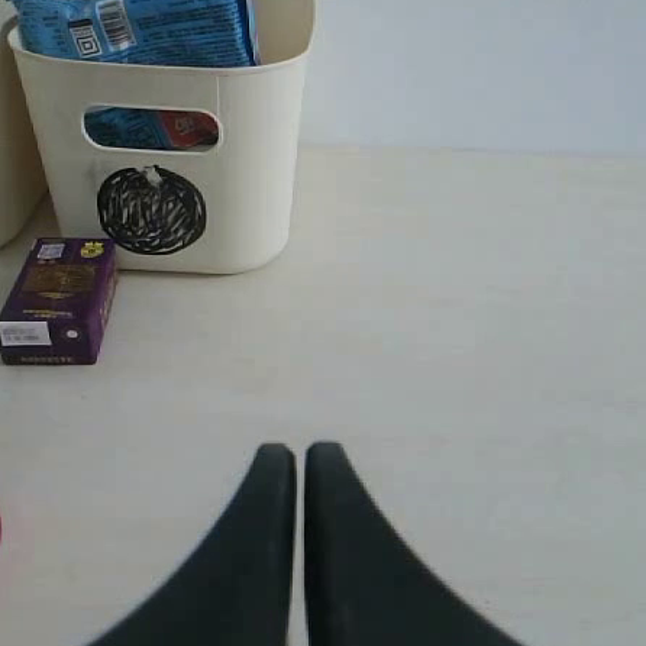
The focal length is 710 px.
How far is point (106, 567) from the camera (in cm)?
29.7
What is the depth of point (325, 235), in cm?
52.5
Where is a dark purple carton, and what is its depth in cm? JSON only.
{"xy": [54, 317], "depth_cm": 38.4}
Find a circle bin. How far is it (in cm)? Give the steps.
Location: (233, 187)
Edge pixels: (45, 167), (298, 118)
Apparent size = √((298 - 45)² + (167 - 118)²) = 258 px
Physical size ≈ 15.6 cm
Depth = focal length · physical size / apparent size = 710 · 15.6 / 258 = 42.9 cm
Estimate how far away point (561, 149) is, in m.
0.657
